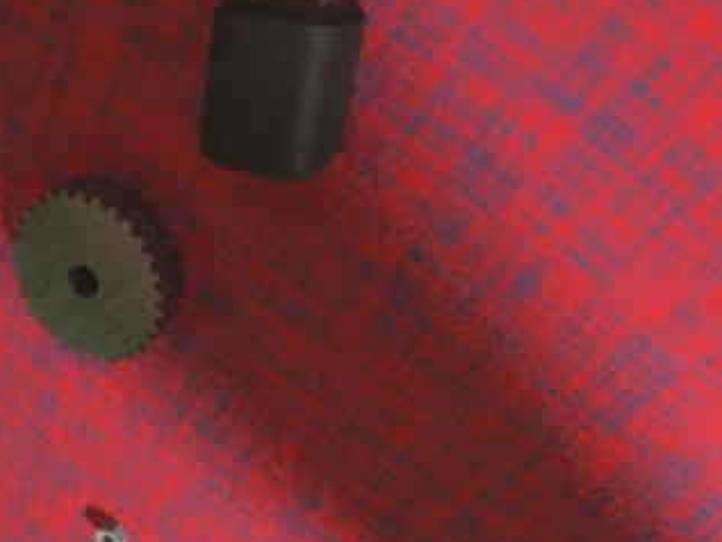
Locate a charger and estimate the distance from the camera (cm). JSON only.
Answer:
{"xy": [281, 69], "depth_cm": 13.3}

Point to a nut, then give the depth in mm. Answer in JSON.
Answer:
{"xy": [112, 536], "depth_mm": 230}

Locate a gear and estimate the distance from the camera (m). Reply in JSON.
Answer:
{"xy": [117, 256], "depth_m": 0.175}

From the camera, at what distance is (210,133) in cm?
14.2

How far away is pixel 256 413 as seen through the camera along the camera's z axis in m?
0.199

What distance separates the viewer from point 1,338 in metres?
0.215

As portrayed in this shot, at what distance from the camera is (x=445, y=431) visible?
18.6cm

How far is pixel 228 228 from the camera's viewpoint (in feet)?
0.586

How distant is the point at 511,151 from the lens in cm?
15.4
